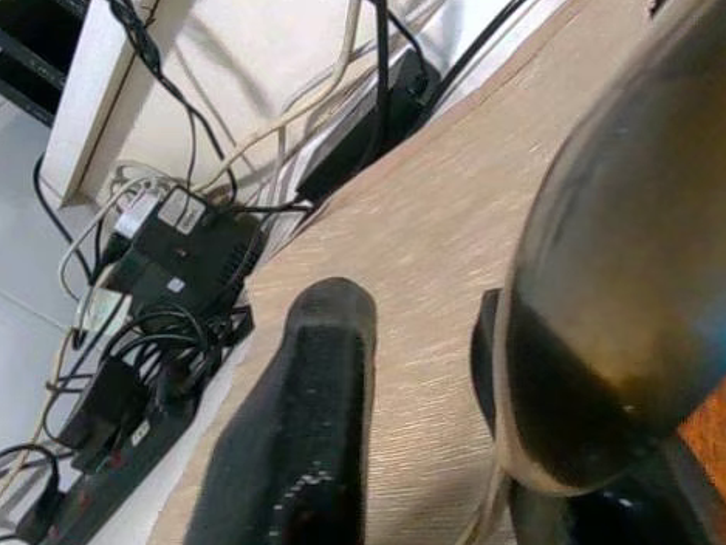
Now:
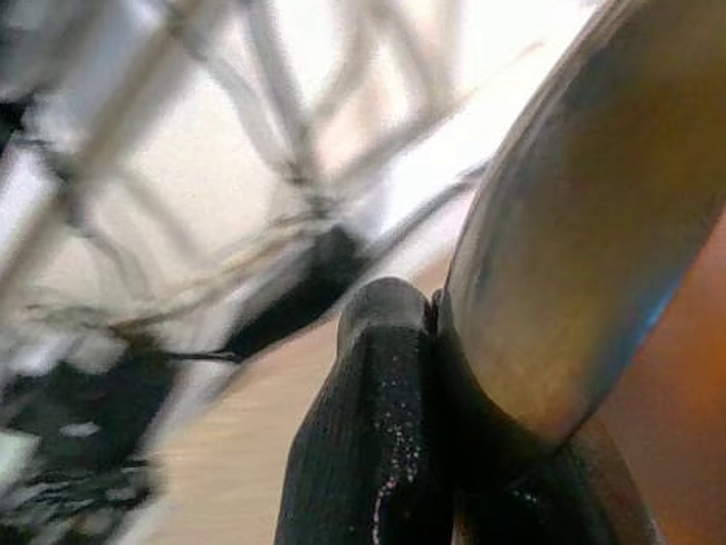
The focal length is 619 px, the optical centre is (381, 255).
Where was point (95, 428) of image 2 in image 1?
[186, 280]
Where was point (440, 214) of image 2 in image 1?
[521, 14]
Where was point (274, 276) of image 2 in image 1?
[347, 114]
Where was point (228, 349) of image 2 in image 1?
[305, 192]
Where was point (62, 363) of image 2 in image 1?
[150, 217]
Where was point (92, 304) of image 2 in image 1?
[174, 171]
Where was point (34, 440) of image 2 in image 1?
[133, 294]
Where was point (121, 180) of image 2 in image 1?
[190, 28]
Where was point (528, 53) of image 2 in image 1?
out of view
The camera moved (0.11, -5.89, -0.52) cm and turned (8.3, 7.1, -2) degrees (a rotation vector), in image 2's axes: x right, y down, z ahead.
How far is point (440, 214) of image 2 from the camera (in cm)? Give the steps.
In image 1: (521, 14)
Lens distortion: small
Without the rotation = (521, 14) rotated by (-8.3, -7.1, 2) degrees = (444, 120)
Disparity in y = 120 − 214 = -94 px
Pixels from centre = 120 − 255 = -135 px
Depth = (focal length × move down − pixels from centre × move ahead) ÷ disparity = (619 × (-5.89) − (-135) × (-0.52)) ÷ (-94) = (-3645.91 − 70.2) ÷ (-94) = -3716.11 ÷ (-94) = 39.5 cm
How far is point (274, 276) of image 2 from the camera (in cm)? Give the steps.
In image 1: (347, 114)
Lens distortion: small
Without the rotation = (347, 114) rotated by (-8.3, -7.1, 2) degrees = (274, 202)
Disparity in y = 202 − 276 = -74 px
Pixels from centre = 202 − 255 = -53 px
Depth = (focal length × move down − pixels from centre × move ahead) ÷ disparity = (619 × (-5.89) − (-53) × (-0.52)) ÷ (-74) = (-3645.91 − 27.56) ÷ (-74) = -3673.47 ÷ (-74) = 49.6 cm
